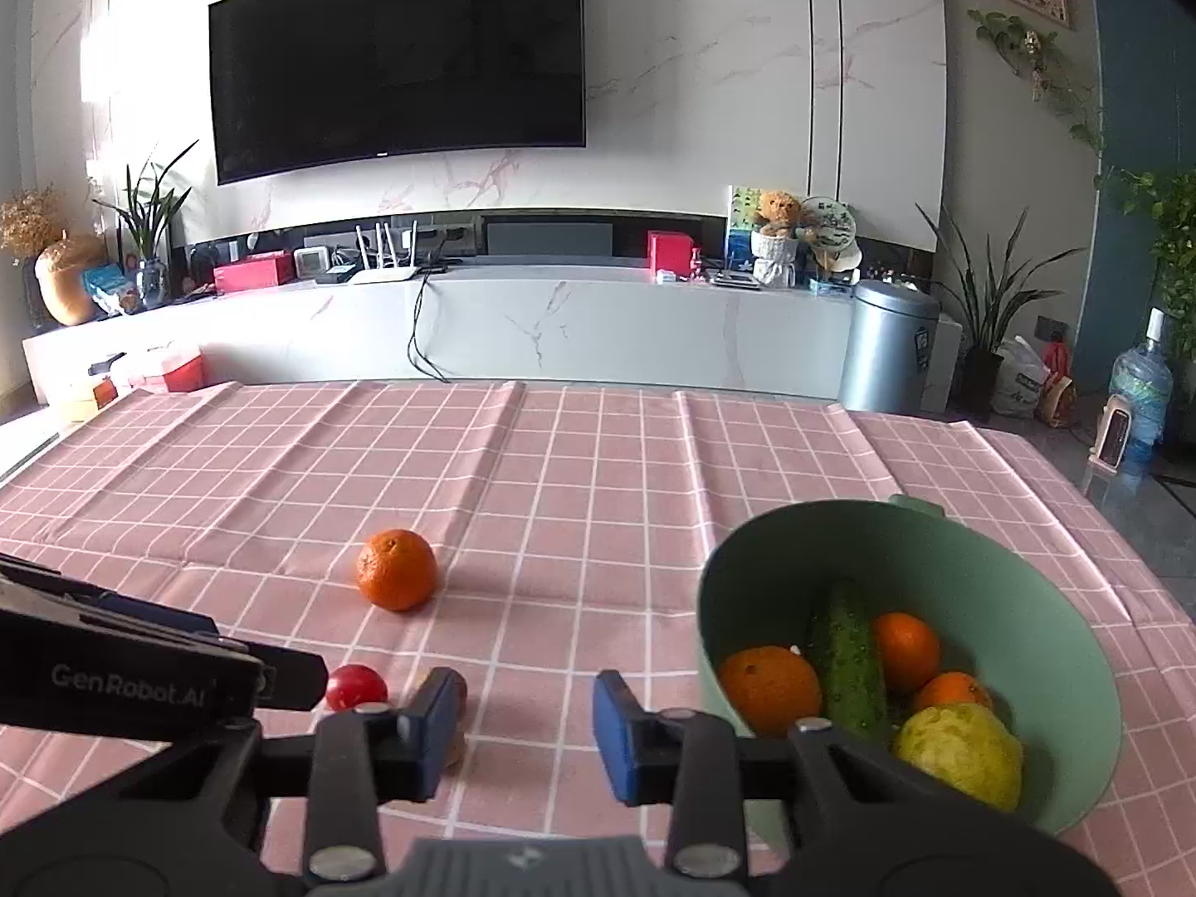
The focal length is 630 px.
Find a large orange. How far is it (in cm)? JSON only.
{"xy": [395, 566], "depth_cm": 32.9}
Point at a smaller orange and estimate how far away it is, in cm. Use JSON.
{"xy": [953, 686], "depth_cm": 23.3}
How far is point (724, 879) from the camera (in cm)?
5.4
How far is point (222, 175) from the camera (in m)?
1.627
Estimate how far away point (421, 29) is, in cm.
134.3
